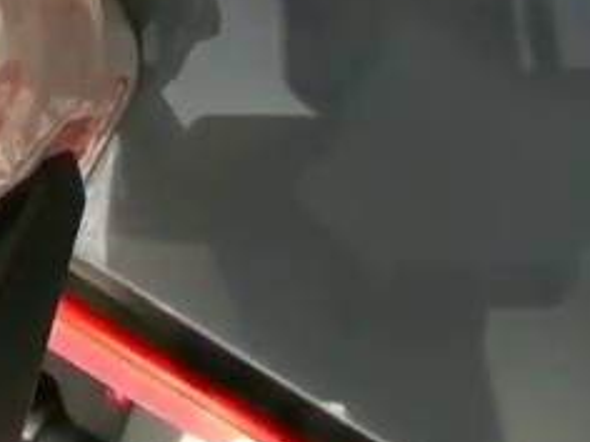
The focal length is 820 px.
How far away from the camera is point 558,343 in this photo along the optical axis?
16.3cm

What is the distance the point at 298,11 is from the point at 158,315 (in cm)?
6.7

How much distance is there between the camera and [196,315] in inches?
6.58

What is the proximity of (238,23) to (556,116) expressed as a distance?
6.5cm

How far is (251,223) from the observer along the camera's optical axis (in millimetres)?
164

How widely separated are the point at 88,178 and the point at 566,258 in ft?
0.32

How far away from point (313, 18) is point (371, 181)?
0.03m

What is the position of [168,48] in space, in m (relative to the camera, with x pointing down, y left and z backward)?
(-0.034, 0.025, -0.162)

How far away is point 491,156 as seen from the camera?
161 millimetres

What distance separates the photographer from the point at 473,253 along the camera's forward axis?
0.16 meters

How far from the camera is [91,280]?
16.9cm

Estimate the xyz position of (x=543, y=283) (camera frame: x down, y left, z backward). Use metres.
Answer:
(0.012, -0.050, -0.163)

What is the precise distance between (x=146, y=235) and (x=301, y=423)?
50 millimetres

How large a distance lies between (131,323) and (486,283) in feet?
0.24

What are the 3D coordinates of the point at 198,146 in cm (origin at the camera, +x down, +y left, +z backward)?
(-1.5, 1.9, -16.4)

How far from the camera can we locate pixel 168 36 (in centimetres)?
16.2

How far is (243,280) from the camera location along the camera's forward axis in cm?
16.5

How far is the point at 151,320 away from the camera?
0.17m
